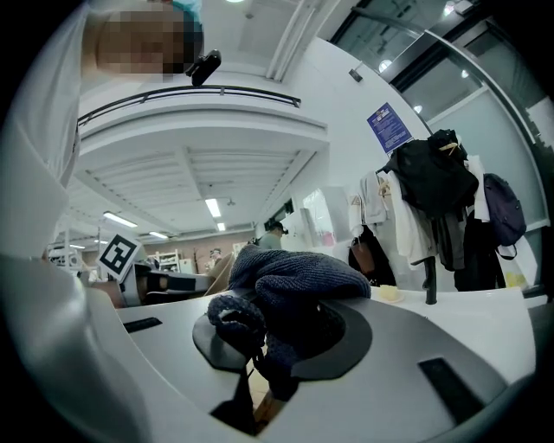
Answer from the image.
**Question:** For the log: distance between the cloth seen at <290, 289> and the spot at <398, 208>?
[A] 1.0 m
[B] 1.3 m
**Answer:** A

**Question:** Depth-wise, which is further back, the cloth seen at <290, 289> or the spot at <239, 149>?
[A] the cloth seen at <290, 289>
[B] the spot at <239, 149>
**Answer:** B

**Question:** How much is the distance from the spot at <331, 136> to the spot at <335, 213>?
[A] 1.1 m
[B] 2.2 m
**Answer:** A

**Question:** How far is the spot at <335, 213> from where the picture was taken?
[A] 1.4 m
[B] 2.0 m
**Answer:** A

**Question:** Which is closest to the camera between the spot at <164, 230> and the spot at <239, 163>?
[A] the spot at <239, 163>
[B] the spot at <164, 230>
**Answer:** A

